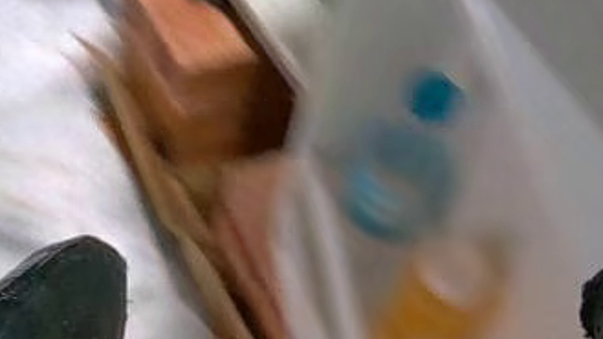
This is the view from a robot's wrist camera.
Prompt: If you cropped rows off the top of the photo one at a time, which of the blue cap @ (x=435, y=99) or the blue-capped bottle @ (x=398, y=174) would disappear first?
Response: The blue cap.

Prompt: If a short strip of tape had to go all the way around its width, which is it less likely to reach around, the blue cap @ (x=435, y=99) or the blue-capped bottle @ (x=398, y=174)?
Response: The blue-capped bottle.

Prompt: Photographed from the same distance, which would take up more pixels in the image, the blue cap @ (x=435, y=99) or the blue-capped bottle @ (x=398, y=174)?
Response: The blue-capped bottle.

